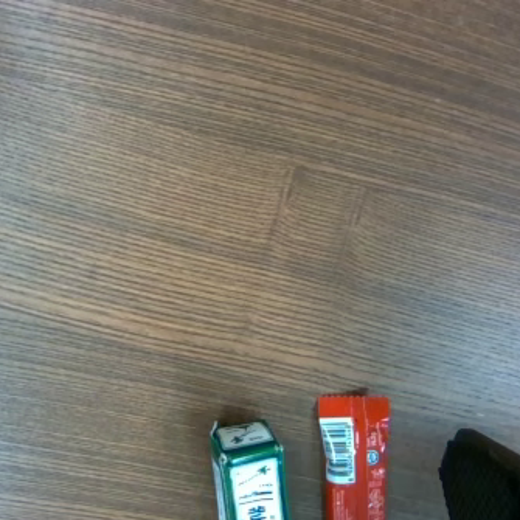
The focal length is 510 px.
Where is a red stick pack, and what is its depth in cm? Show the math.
Position in the image: (353, 416)
Endpoints: (326, 477), (385, 477)
Size in the image = 385 − 326 = 59 px
Actual size ≈ 3.0 cm
Depth = focal length × actual size / size in the image = 510 × 3.0 / 59 = 25.9 cm
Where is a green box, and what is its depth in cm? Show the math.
Position in the image: (249, 455)
Endpoints: (217, 494), (285, 488)
Size in the image = √((285 − 217)² + (494 − 488)²) = 68 px
Actual size ≈ 3.1 cm
Depth = focal length × actual size / size in the image = 510 × 3.1 / 68 = 23.2 cm
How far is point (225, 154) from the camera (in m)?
0.233
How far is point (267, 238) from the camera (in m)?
0.240
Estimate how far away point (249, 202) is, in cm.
23.7
